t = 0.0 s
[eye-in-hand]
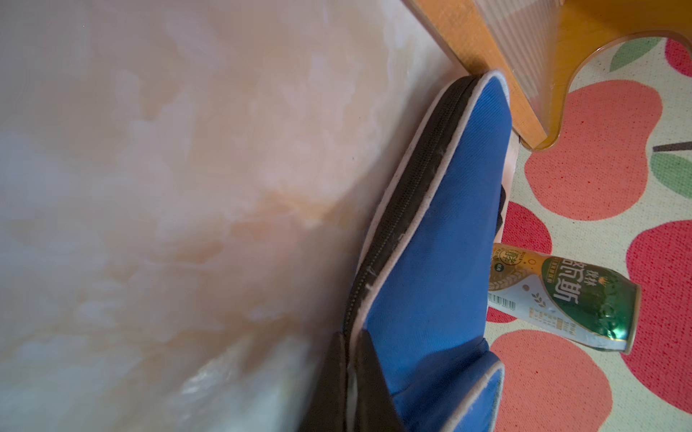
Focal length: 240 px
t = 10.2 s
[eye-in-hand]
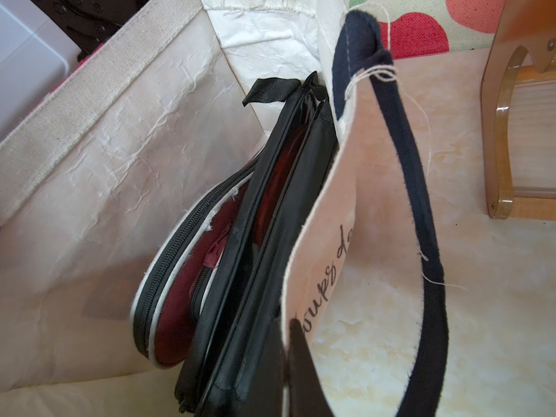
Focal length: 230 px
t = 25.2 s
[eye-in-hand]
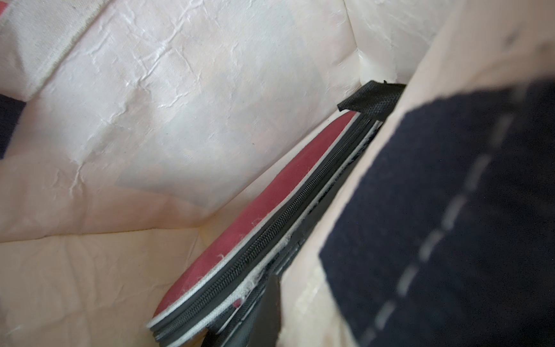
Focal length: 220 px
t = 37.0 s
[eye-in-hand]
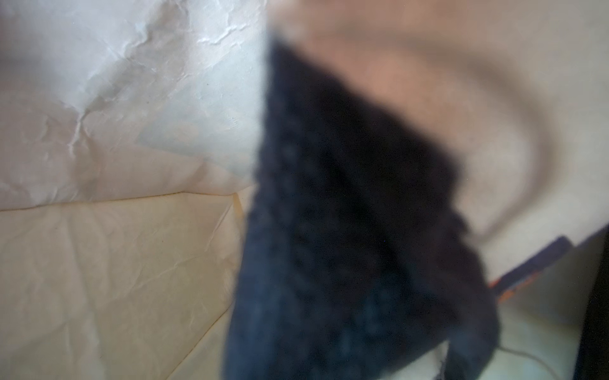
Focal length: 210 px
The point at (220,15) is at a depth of 4 inches.
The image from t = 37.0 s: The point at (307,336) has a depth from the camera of 3 inches.
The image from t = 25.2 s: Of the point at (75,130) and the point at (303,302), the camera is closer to the point at (303,302).
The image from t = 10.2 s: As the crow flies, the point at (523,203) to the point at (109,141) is 15 inches.
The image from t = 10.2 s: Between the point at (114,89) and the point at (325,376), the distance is 12 inches.
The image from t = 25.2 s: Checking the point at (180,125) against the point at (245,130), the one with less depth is the point at (180,125).
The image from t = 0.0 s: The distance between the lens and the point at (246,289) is 4 inches.
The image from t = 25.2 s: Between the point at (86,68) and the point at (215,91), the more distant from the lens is the point at (215,91).
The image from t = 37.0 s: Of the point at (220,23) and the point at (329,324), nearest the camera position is the point at (329,324).
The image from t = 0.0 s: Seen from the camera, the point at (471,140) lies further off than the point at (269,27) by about 2 inches.
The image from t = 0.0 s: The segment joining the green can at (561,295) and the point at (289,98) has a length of 10 inches.
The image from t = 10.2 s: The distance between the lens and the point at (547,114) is 11 inches.
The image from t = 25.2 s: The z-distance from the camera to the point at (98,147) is 7 inches.
